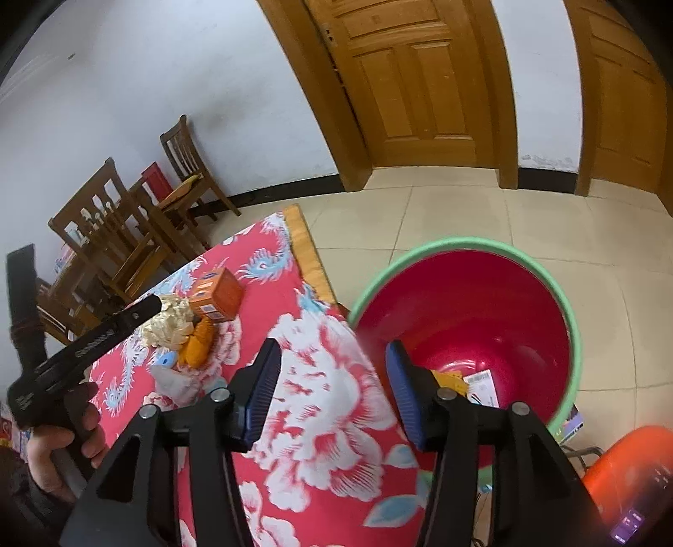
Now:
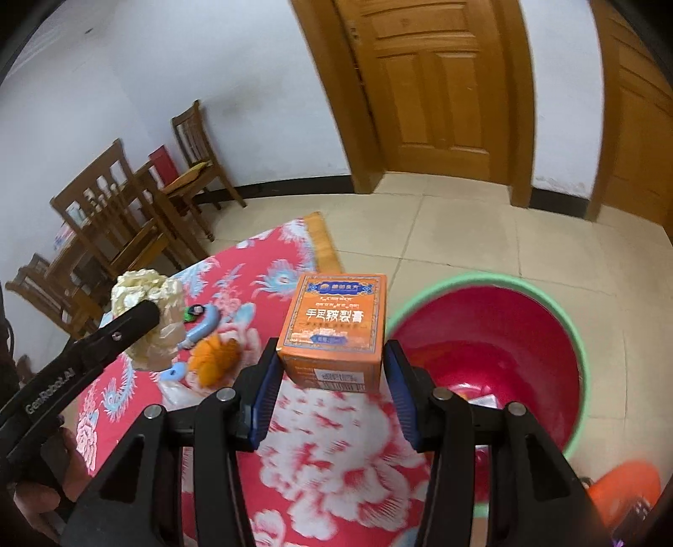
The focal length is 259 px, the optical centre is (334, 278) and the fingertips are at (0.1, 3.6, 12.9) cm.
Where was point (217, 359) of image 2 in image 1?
[201, 341]
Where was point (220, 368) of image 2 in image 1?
[205, 350]
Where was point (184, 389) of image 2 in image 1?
[173, 372]
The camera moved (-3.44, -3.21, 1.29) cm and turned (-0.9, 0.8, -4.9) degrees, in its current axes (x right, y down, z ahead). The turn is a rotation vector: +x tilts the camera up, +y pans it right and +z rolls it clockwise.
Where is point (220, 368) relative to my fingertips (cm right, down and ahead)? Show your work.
Match in image 1: (205, 350)
Lens distortion: too large to triangulate
Depth ≈ 23.7 cm
Right of the camera ≈ -11.8 cm
Down from the camera ≈ 9.3 cm
From the fingertips = (right, down, depth) - fingertips = (-11.8, 9.3, 23.7) - (0.1, 3.6, 12.9) = (-11.9, 5.7, 10.8) cm
Would the fingertips close on that exact spot? no
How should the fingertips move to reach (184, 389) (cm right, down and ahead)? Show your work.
Match in image 1: (173, 372)
Lens distortion: too large to triangulate
Depth ≈ 22.2 cm
Right of the camera ≈ -15.8 cm
Down from the camera ≈ 11.7 cm
From the fingertips = (right, down, depth) - fingertips = (-15.8, 11.7, 22.2) - (0.1, 3.6, 12.9) = (-15.9, 8.1, 9.3) cm
Would the fingertips close on that exact spot? no
